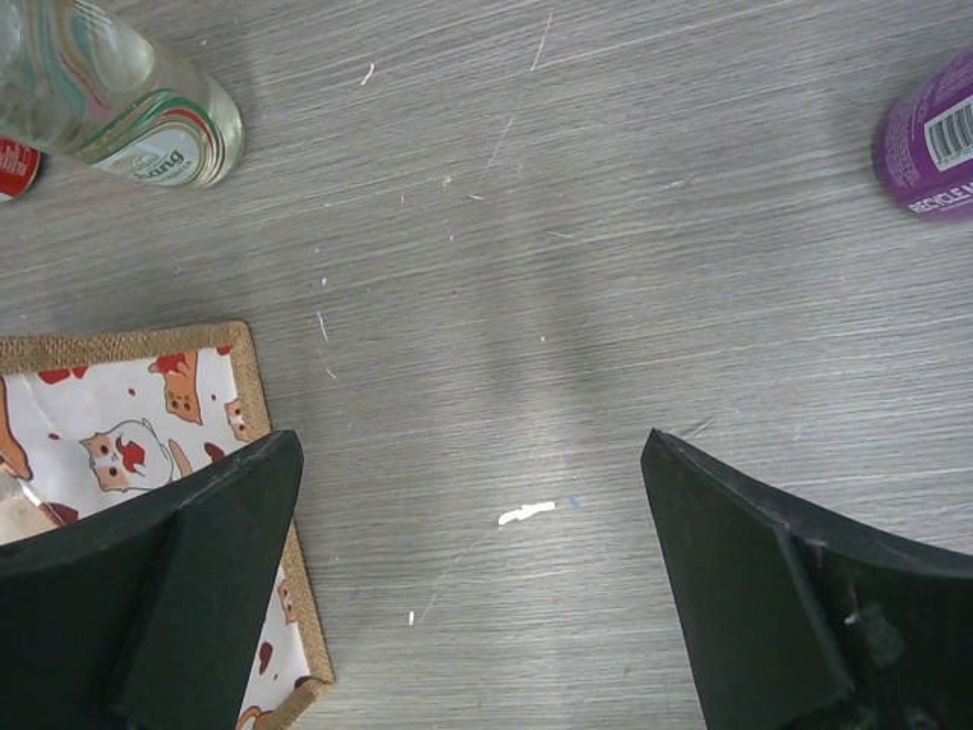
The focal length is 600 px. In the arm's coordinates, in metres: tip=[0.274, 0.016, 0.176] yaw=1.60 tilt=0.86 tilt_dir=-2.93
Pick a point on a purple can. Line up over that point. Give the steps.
Purple can: at (923, 140)
Where the gripper would land: (541, 396)
Error right in the image ≈ 0.151 m
Error up in the image ≈ 0.102 m
Image right, in the arm's axes = (cos(yaw), sin(yaw)) = (cos(1.60), sin(1.60)) = (-0.029, 1.000)
Image up, in the arm's axes = (-sin(yaw), cos(yaw)) = (-1.000, -0.029)
Move = error right · image right + error up · image up = 0.151 · (-0.029, 1.000) + 0.102 · (-1.000, -0.029) = (-0.106, 0.148) m
Target = tip + move = (0.274, 0.016) + (-0.106, 0.148) = (0.168, 0.164) m
Length of the move = √((-0.106)² + 0.148²) = 0.182 m
Lined up before the move (within 0.02 m)? 0.182 ≥ 0.02, so no
